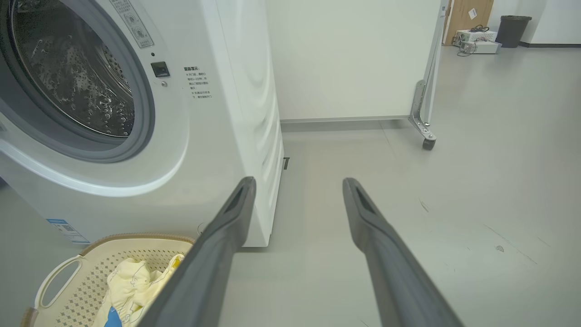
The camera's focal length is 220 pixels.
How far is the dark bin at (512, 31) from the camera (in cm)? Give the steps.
True size ≈ 27.8 cm
Edge pixels: (509, 47), (516, 16)
Apparent size = √((516 - 509)² + (47 - 16)²) = 32 px
Depth = focal length × true size / apparent size = 220 × 27.8 / 32 = 191.1 cm
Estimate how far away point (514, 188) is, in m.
0.707
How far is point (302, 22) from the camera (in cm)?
80.0
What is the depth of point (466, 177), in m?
0.771
